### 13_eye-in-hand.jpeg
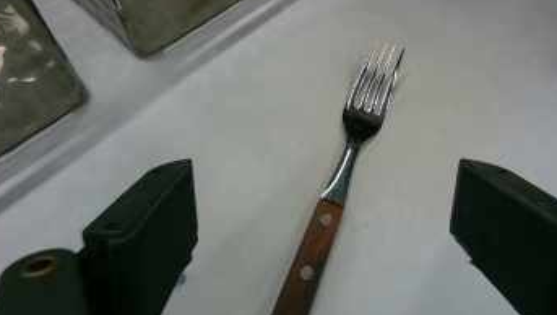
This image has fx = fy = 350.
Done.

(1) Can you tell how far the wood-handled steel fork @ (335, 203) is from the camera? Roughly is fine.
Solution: The wood-handled steel fork @ (335, 203) sits about 174 millimetres away.
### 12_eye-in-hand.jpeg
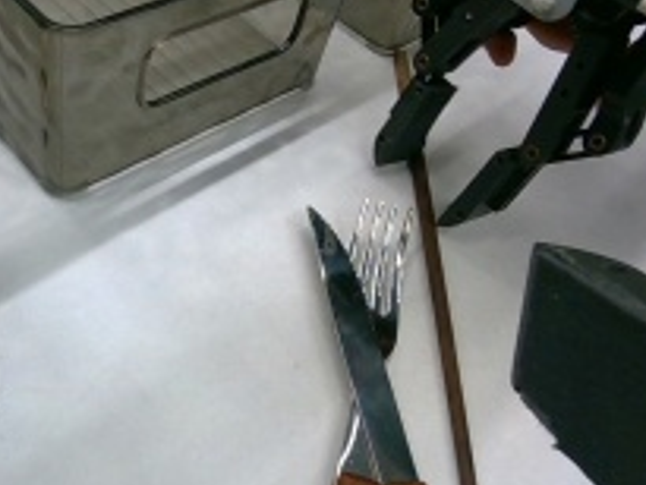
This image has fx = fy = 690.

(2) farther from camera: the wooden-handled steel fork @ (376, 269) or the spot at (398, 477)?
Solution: The wooden-handled steel fork @ (376, 269).
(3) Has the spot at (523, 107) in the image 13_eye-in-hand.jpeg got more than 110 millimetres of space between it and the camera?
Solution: yes
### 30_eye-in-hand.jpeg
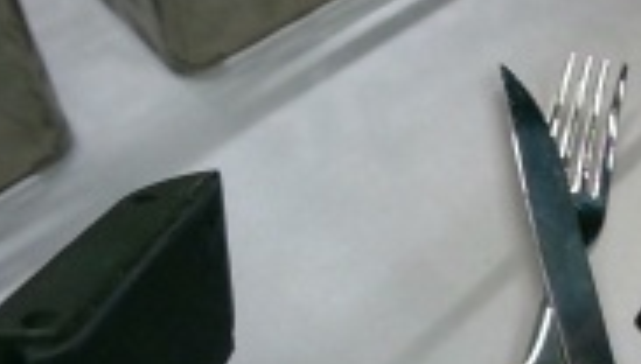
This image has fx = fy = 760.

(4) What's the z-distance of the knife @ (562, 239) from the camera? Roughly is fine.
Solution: Maybe 204 millimetres.
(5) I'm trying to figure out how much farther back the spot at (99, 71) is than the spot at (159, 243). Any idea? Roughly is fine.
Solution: It's 161 millimetres farther away.
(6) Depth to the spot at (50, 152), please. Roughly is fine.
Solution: Around 222 millimetres.
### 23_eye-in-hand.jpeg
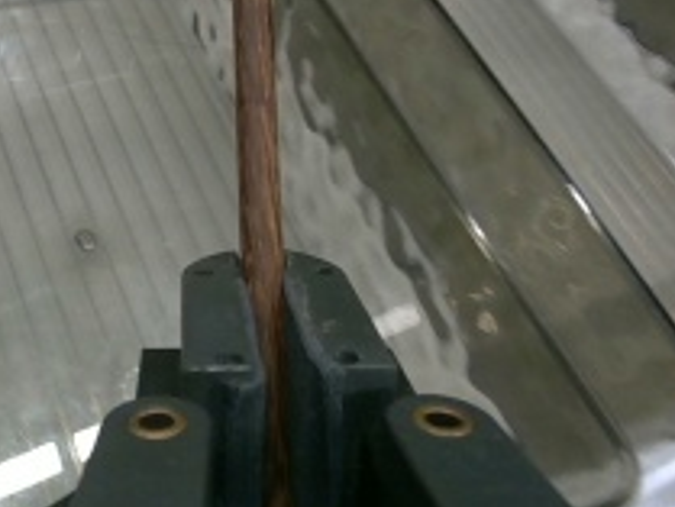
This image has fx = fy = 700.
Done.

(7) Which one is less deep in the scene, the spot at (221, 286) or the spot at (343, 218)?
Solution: The spot at (221, 286) is in front.
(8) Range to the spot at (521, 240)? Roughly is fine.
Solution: The spot at (521, 240) sits about 219 millimetres away.
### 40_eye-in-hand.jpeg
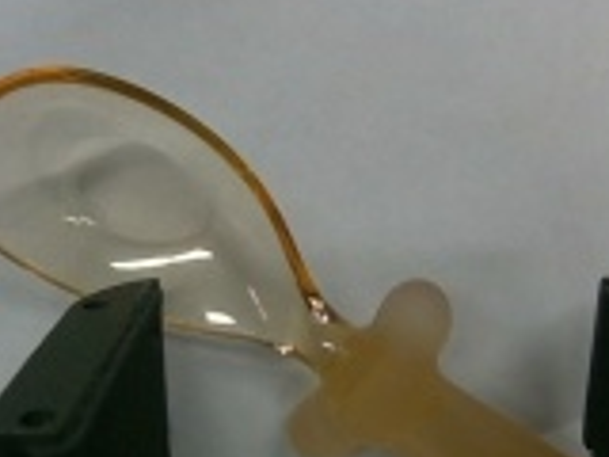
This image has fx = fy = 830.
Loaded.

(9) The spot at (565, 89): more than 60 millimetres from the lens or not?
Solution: yes
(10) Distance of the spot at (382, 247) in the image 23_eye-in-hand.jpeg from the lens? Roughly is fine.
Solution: Maybe 215 millimetres.
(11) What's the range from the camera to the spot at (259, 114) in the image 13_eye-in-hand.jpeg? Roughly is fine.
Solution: Approximately 204 millimetres.
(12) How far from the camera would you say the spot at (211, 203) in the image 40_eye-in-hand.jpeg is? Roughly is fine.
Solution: I'd estimate 106 millimetres.
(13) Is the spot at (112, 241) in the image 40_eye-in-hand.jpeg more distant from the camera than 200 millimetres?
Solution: no
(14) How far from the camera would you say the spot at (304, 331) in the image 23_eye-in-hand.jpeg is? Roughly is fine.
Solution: I'd say 86 millimetres.
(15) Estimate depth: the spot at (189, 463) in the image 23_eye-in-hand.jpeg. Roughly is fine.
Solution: Close to 64 millimetres.
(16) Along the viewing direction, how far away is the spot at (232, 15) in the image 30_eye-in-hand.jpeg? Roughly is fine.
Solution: I'd estimate 233 millimetres.
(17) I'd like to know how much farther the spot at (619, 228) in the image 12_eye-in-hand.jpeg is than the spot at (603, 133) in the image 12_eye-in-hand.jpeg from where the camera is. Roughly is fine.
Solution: About 82 millimetres further away.
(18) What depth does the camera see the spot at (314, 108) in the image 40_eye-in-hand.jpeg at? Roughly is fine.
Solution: 109 millimetres or so.
